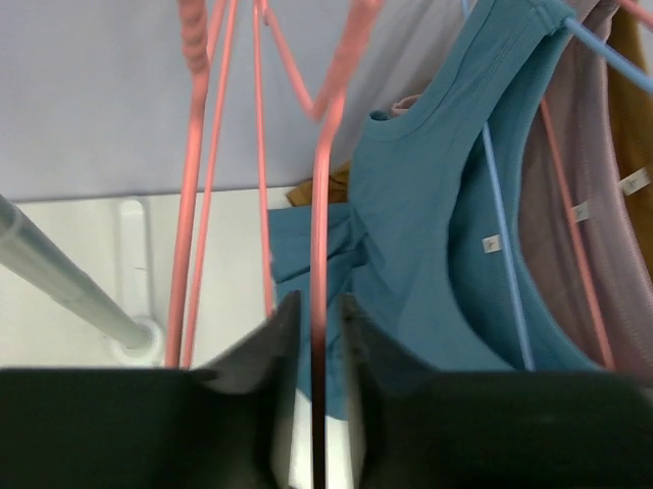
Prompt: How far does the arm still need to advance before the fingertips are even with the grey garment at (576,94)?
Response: roughly 16.2 centimeters

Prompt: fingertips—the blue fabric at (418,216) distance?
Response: roughly 23.0 centimeters

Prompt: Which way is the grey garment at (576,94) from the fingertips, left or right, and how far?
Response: right by 16.3 centimeters

